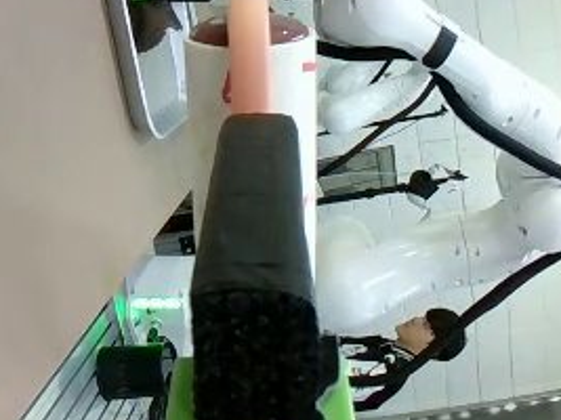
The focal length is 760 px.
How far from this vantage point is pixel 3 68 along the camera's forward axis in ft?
1.876

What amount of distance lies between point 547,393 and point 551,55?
196.9 centimetres

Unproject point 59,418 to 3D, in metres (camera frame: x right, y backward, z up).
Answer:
(-0.270, -0.905, -0.265)

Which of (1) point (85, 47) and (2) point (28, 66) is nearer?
(2) point (28, 66)

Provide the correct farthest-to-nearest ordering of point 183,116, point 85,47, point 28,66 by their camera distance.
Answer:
point 183,116, point 85,47, point 28,66

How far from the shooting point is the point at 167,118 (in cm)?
102.0

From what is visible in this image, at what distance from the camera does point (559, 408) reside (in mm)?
4293

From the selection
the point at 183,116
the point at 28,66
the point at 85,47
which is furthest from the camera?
the point at 183,116

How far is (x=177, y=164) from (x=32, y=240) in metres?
0.481

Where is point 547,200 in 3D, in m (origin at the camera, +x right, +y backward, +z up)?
(0.386, -1.059, 0.009)

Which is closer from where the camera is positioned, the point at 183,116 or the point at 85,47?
the point at 85,47

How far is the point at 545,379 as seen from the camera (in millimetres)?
4312

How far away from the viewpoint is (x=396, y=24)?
0.893 meters

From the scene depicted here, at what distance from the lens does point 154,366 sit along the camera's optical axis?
105.2cm

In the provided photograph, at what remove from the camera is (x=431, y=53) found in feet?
2.981

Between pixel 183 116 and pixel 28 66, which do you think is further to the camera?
pixel 183 116

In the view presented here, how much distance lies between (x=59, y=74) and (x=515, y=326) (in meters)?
3.967

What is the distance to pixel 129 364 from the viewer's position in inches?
41.01

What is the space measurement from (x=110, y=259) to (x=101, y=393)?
1.190 feet

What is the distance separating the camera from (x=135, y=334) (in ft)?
3.737

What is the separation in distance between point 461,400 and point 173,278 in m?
3.611

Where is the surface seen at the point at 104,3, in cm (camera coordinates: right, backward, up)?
(-20.0, -83.6, 23.7)

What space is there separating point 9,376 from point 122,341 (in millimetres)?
608
